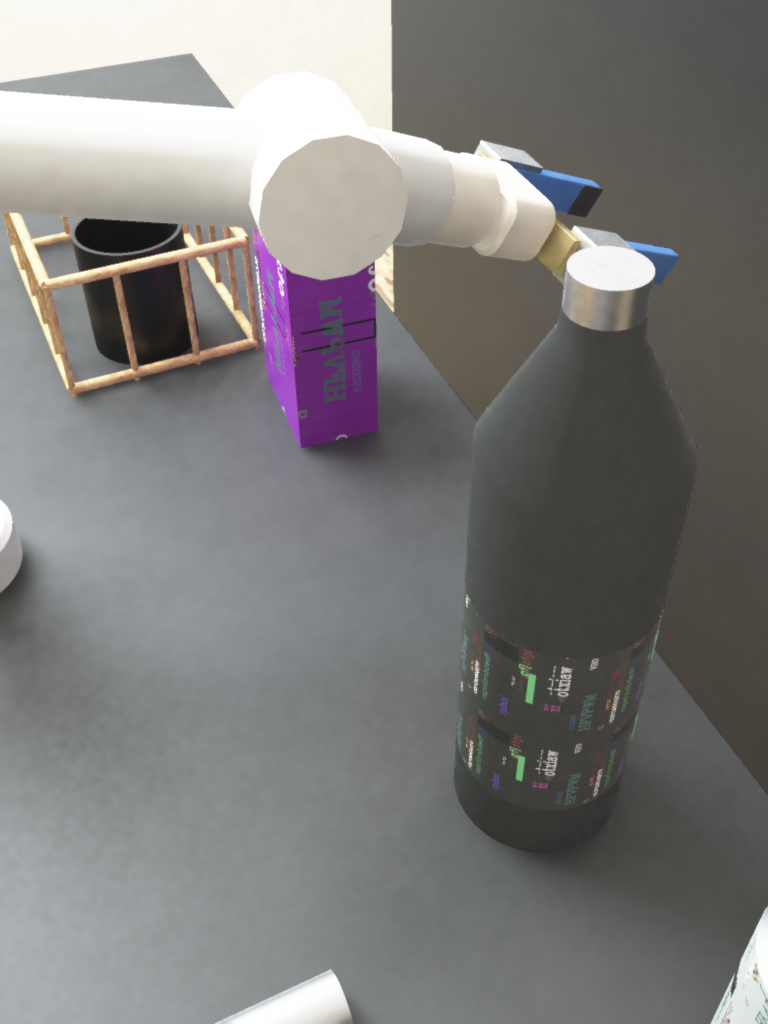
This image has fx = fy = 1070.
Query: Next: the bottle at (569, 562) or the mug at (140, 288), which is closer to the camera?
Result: the bottle
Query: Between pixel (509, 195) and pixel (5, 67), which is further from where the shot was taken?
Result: pixel (5, 67)
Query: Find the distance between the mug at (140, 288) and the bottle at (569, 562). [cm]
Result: 52.7 centimeters
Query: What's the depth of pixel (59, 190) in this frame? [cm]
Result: 47.6 centimeters
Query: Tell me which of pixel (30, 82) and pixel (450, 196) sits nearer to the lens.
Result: pixel (450, 196)
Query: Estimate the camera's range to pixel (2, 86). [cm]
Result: 130.5 centimeters
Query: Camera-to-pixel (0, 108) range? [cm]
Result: 46.7 centimeters
